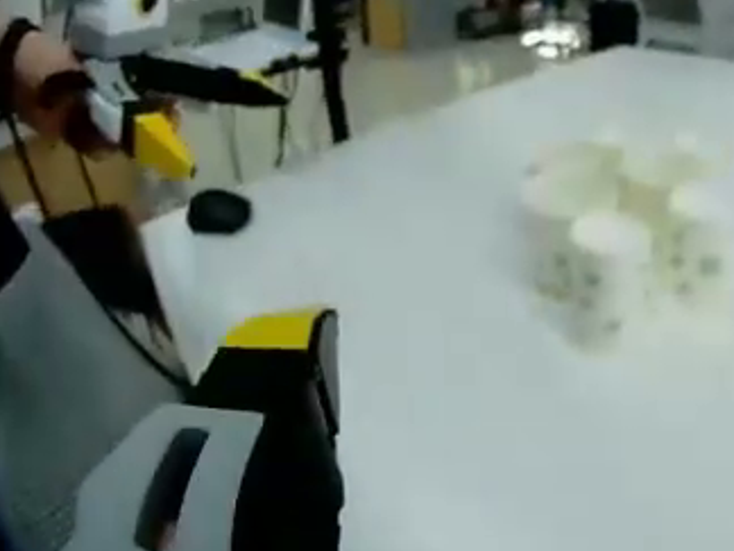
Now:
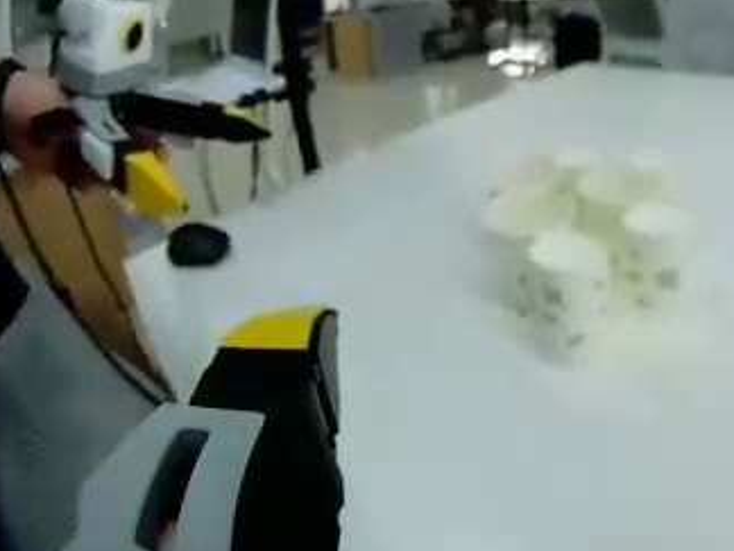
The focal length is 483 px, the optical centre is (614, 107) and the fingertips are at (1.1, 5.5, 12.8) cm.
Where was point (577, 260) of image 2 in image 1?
[620, 242]
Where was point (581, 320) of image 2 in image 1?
[618, 305]
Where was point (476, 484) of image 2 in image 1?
[498, 472]
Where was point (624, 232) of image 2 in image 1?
[669, 215]
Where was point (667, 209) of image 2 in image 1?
[709, 196]
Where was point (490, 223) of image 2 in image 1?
[529, 201]
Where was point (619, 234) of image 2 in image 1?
[664, 217]
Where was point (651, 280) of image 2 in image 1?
[693, 266]
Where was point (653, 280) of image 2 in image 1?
[695, 266]
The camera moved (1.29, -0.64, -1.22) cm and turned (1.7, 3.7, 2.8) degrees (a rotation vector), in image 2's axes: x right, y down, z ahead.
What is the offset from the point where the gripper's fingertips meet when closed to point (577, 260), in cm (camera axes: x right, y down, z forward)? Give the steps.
Same point in image 1: (620, 242)
Lens distortion: too large to triangulate
Depth by eye ~ 30.4 cm
Right of the camera ~ -2.4 cm
Down from the camera ~ 10.0 cm
Offset = (right, down, depth) - fingertips = (-2.4, 10.0, 30.4) - (1.1, 5.5, 12.8) = (-3.5, 4.5, 17.6) cm
Between the fingers? no
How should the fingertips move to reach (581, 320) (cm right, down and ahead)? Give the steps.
Same point in image 1: (618, 305)
Lens distortion: too large to triangulate
Depth by eye ~ 30.1 cm
Right of the camera ~ -2.2 cm
Down from the camera ~ 14.3 cm
Offset = (right, down, depth) - fingertips = (-2.2, 14.3, 30.1) - (1.1, 5.5, 12.8) = (-3.3, 8.8, 17.3) cm
Between the fingers? no
